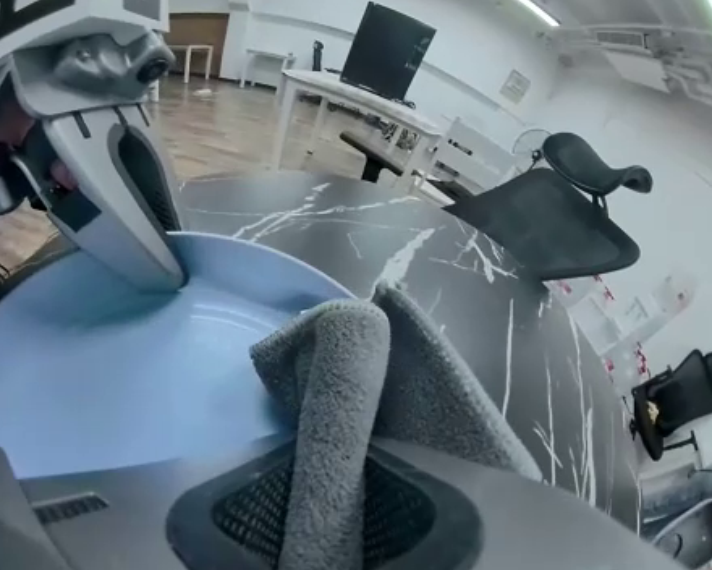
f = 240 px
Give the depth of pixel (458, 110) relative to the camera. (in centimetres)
Maybe 378.2cm.

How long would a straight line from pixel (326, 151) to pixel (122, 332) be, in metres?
Somewhere around 2.843m.

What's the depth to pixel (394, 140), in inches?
88.5in or so.

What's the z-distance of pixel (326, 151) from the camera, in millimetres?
Close to 2515mm.

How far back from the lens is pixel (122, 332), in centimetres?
Roughly 9.9cm.

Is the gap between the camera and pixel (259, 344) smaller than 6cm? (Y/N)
N

